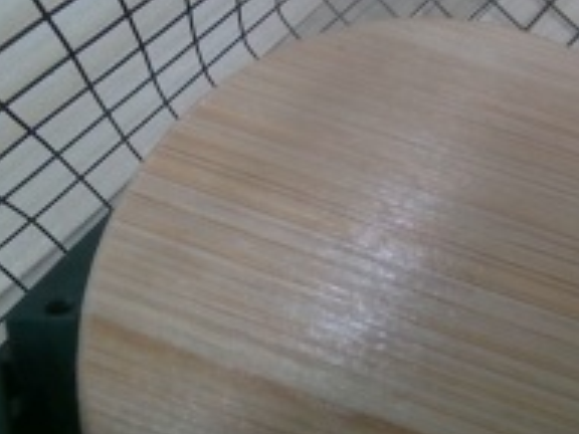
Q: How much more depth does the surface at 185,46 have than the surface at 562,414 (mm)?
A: 120 mm
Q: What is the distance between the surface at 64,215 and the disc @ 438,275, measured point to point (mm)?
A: 125 mm
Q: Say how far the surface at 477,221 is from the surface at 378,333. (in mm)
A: 16 mm
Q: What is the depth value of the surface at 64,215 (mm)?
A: 169 mm
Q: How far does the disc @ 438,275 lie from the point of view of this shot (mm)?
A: 65 mm
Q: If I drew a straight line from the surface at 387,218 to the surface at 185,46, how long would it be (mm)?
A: 128 mm
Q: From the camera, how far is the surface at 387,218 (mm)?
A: 67 mm
